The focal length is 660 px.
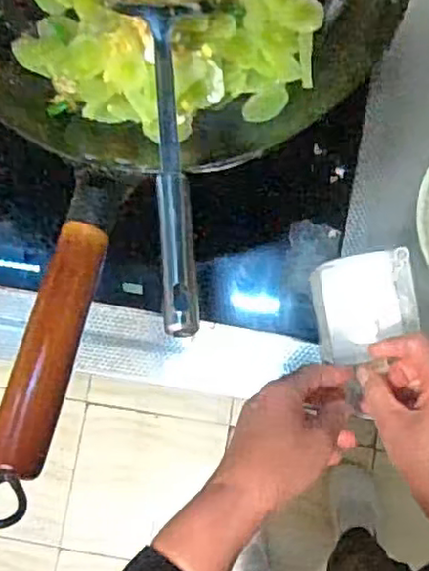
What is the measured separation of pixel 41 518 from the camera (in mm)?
1310

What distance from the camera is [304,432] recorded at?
1.321 feet

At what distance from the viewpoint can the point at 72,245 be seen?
40.3cm

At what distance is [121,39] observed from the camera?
0.539 metres

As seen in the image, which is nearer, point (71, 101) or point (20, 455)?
point (20, 455)

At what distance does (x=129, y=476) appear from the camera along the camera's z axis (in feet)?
4.462

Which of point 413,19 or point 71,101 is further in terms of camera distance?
point 413,19

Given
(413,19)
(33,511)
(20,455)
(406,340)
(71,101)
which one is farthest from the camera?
(33,511)

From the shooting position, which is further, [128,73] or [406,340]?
[128,73]

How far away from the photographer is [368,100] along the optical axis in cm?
59.3

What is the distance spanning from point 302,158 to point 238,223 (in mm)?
81

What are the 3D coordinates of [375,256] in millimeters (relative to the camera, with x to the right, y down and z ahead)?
(132, -24, 539)

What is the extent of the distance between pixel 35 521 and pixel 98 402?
268 mm

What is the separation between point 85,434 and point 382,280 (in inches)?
37.72

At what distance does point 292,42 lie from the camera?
0.524m

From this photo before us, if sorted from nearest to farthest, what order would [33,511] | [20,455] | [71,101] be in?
1. [20,455]
2. [71,101]
3. [33,511]

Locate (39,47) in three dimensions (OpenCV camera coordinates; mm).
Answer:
(-132, -180, 542)

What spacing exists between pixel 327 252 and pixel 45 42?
27.7 cm

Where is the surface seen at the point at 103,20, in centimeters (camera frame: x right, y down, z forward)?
(-8.6, -20.5, 55.4)

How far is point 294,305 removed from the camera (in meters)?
0.569

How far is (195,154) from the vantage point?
20.69 inches

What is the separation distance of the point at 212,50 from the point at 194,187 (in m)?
0.104

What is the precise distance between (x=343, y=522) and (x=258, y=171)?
86.5cm
